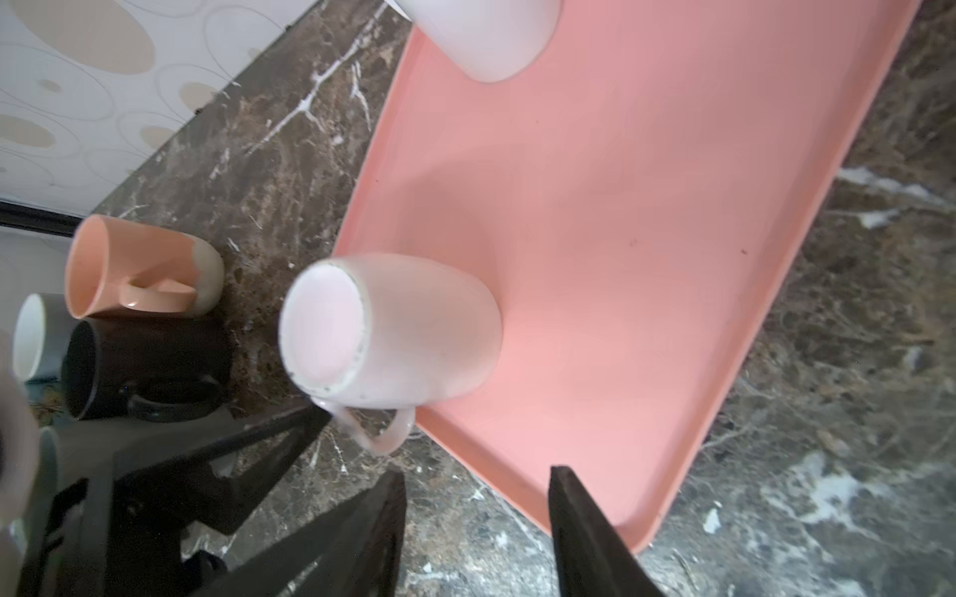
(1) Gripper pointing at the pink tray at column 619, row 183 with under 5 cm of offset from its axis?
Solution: Nope.
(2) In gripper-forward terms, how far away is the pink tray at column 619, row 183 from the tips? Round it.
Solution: Roughly 5 in.
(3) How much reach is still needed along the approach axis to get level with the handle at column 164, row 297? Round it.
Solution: Roughly 8 in.
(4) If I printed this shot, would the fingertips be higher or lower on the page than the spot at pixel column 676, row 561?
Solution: Higher.
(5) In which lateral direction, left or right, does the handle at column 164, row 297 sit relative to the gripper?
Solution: Left.
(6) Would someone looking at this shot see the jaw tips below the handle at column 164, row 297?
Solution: Yep.
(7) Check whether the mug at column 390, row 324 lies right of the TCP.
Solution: Nope.
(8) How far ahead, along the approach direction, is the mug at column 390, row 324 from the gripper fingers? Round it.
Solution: Roughly 2 in.
